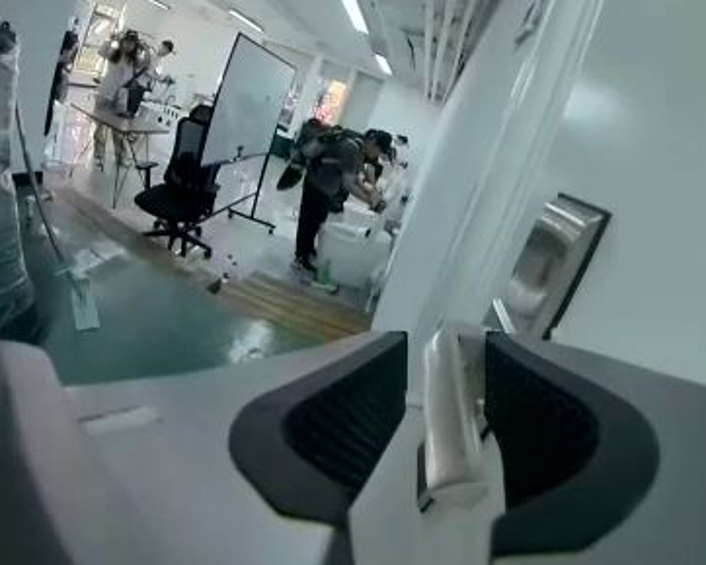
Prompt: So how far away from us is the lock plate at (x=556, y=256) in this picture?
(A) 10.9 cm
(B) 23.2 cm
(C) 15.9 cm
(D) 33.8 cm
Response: C

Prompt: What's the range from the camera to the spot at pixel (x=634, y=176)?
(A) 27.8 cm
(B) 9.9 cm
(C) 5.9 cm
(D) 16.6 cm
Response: B

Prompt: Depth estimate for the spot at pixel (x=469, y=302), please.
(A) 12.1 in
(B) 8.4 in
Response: A

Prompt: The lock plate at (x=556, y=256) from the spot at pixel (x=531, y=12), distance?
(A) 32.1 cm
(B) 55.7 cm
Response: B

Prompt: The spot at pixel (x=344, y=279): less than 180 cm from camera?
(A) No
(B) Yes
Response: A

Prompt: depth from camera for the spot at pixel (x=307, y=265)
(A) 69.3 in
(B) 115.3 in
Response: B

